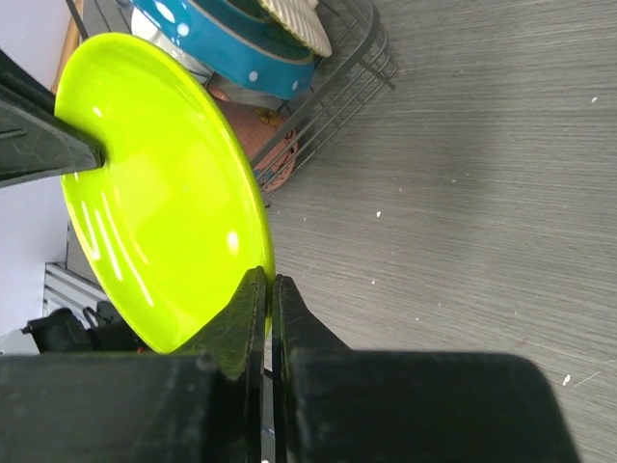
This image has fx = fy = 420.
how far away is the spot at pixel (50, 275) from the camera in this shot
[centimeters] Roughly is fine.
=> 76
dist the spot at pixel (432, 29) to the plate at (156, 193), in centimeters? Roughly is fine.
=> 28
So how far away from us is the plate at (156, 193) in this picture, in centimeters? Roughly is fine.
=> 20
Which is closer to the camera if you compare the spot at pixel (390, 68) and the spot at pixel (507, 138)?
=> spot at pixel (507, 138)
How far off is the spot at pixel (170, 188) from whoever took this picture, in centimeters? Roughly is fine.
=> 19
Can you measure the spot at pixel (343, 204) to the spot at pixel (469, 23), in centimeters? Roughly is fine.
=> 18
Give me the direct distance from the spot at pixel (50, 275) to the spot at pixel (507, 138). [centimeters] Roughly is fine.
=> 79
